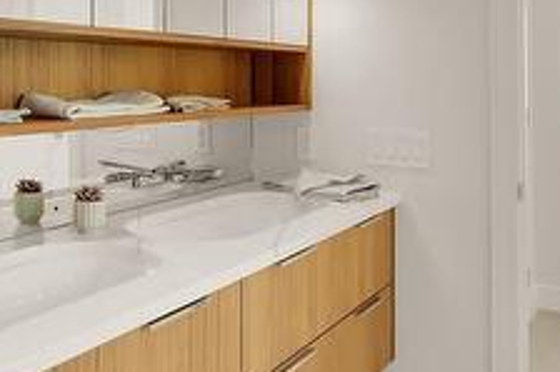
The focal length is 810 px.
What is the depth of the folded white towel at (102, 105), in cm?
207.0
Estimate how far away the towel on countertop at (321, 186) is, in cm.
253.7
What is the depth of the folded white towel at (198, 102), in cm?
242.2
